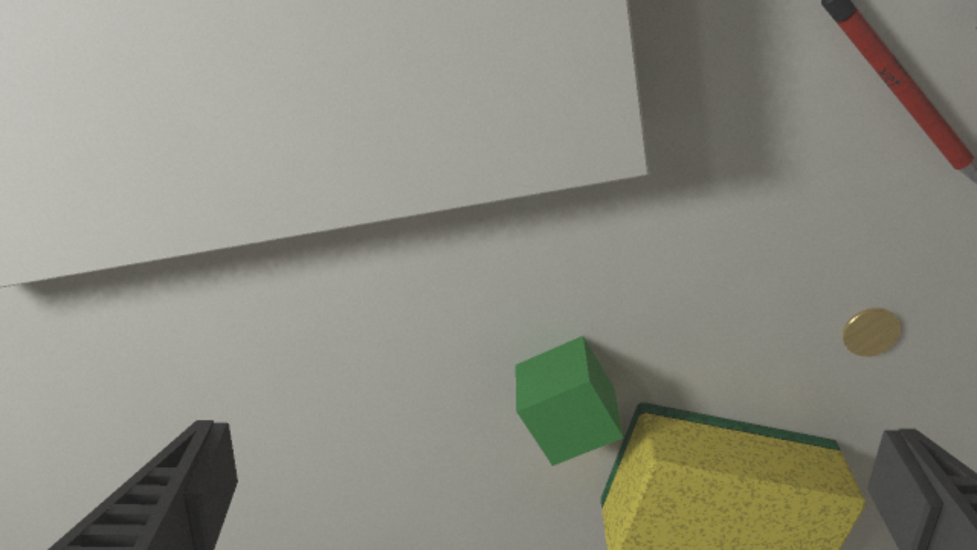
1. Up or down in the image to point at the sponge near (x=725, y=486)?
down
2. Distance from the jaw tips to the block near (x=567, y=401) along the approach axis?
17 centimetres
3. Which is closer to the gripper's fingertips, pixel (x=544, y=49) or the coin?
pixel (x=544, y=49)
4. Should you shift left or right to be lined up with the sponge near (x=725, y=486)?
right
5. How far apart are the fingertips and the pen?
23 centimetres
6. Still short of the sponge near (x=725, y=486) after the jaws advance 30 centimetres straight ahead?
no
